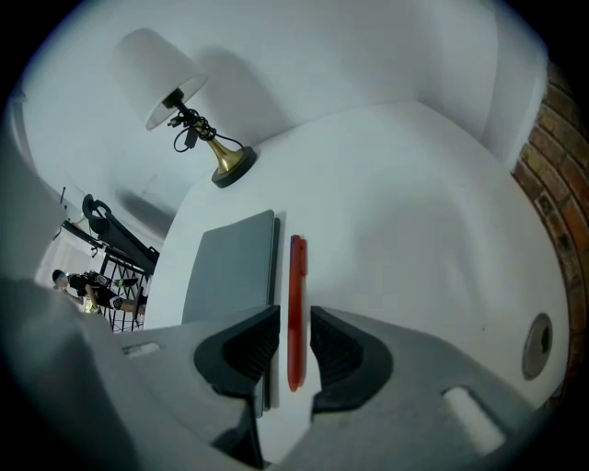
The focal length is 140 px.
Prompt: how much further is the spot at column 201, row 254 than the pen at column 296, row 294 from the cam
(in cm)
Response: 8.1 cm.

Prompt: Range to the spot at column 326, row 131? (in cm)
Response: 25.4 cm.

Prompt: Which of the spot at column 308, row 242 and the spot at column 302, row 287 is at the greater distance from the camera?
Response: The spot at column 308, row 242.

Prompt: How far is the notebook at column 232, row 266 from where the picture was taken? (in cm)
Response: 16.7 cm.

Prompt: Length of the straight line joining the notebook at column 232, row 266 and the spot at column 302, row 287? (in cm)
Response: 9.5 cm.

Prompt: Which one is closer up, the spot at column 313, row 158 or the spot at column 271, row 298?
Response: The spot at column 271, row 298.

